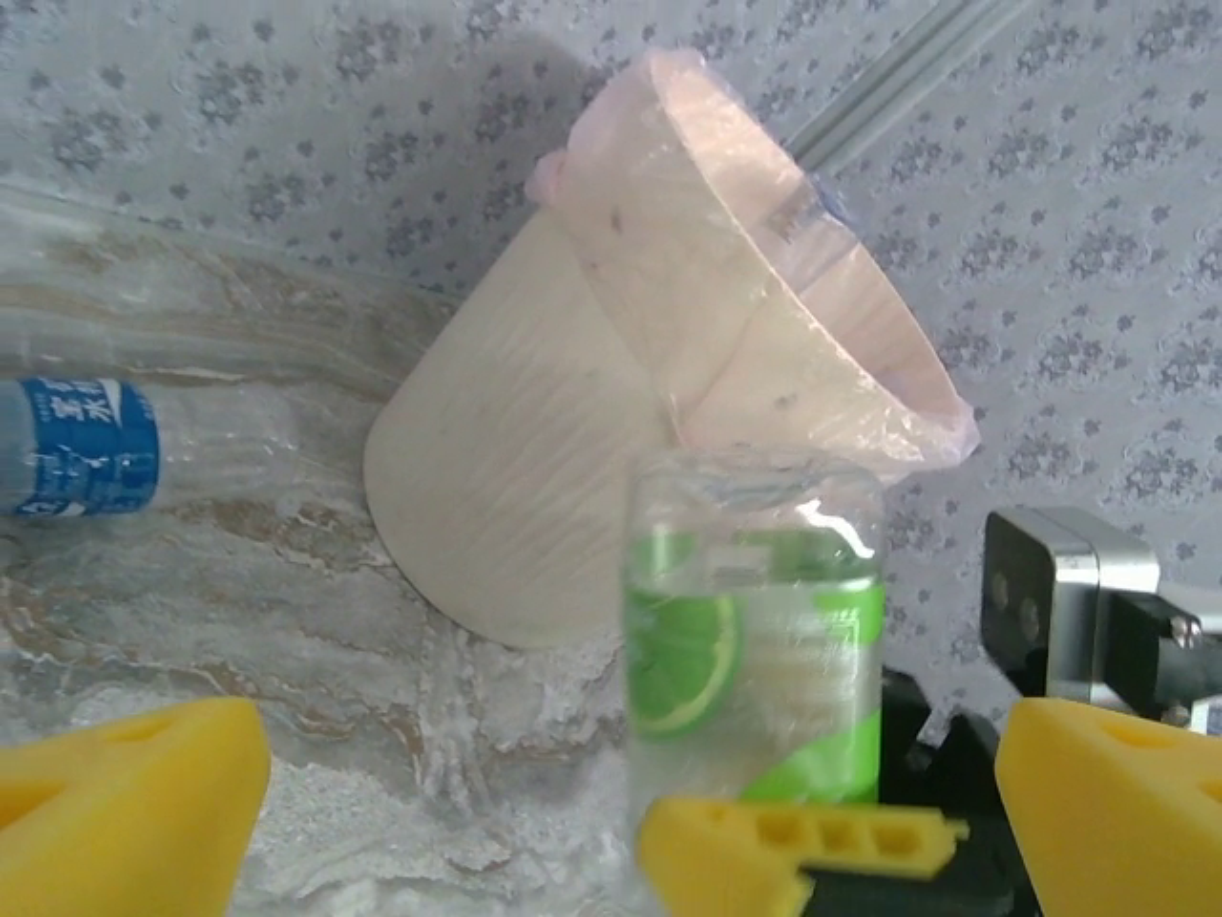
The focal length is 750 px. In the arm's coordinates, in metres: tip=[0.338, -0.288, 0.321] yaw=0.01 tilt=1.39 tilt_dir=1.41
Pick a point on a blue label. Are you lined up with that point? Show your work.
Blue label: pixel (86, 446)
Going straight down, the gripper lands: below the image
Offset right in the image ~ -0.095 m
Offset up in the image ~ 0.195 m
Image right, in the arm's axes = (cos(yaw), sin(yaw)) = (cos(0.01), sin(0.01)) = (1.000, 0.010)
Image up, in the arm's axes = (-sin(yaw), cos(yaw)) = (-0.010, 1.000)
Move = offset right * image right + offset up * image up = -0.095 * (1.000, 0.010) + 0.195 * (-0.010, 1.000) = (-0.097, 0.194) m
New position = tip + move = (0.338, -0.288) + (-0.097, 0.194) = (0.241, -0.094) m
Distance to move = sqrt((-0.097)**2 + 0.194**2) = 0.217 m
Lined up (within 0.02 m)? 0.217 >= 0.02, so no
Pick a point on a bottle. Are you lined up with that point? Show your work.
Bottle: pixel (755, 640)
Going straight down, the gripper lands: below the image
Offset right in the image ~ 0.050 m
Offset up in the image ~ 0.048 m
Image right, in the arm's axes = (cos(yaw), sin(yaw)) = (cos(0.01), sin(0.01)) = (1.000, 0.010)
Image up, in the arm's axes = (-sin(yaw), cos(yaw)) = (-0.010, 1.000)
Move = offset right * image right + offset up * image up = 0.050 * (1.000, 0.010) + 0.048 * (-0.010, 1.000) = (0.050, 0.049) m
New position = tip + move = (0.338, -0.288) + (0.050, 0.049) = (0.388, -0.239) m
Distance to move = sqrt(0.050**2 + 0.049**2) = 0.070 m
Lined up (within 0.02 m)? 0.070 >= 0.02, so no
